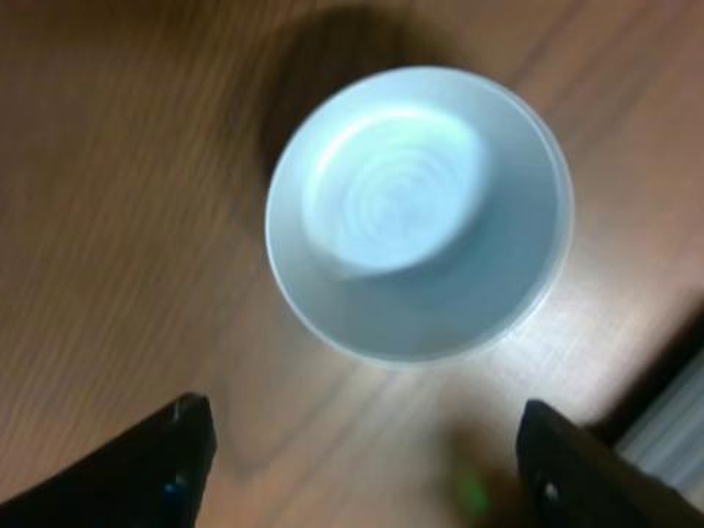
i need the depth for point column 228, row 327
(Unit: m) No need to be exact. Point column 228, row 327 sits 0.25 meters from the camera.
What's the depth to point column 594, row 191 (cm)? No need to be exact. Point column 594, row 191 is at a depth of 23 centimeters.
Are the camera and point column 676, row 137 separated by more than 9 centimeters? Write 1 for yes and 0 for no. 1
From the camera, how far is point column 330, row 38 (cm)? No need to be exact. Measured from the camera, point column 330, row 38 is 21 centimeters away.
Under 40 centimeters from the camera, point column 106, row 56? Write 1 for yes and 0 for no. 1
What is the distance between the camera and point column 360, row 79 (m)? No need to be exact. Seen from the camera, point column 360, row 79 lies at a depth of 0.21 meters.
